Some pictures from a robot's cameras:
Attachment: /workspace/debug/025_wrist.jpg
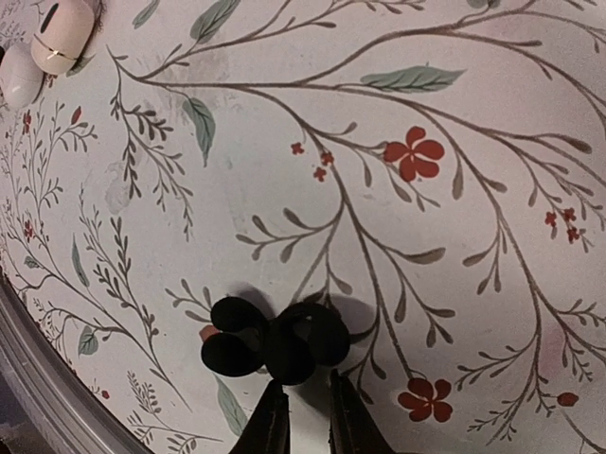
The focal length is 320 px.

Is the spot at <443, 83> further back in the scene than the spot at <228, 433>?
No.

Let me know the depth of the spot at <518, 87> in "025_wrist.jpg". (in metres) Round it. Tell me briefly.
0.07 m.

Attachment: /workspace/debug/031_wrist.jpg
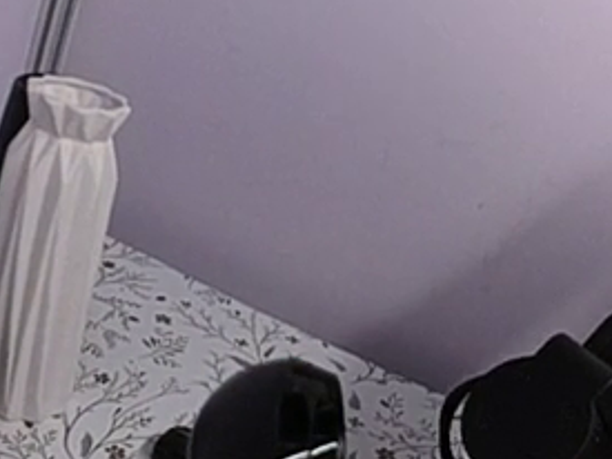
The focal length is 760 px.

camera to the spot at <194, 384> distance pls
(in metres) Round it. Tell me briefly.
It's 0.65 m away.

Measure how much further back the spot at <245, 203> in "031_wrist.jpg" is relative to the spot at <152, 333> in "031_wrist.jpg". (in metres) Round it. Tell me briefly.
0.14 m, approximately.

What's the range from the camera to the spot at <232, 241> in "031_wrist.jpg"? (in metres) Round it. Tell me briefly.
It's roughly 0.86 m from the lens.

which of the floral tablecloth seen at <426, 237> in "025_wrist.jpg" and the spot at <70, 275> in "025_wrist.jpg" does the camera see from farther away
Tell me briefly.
It would be the spot at <70, 275> in "025_wrist.jpg".

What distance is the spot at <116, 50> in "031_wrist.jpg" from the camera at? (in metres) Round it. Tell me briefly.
It's roughly 0.86 m from the lens.

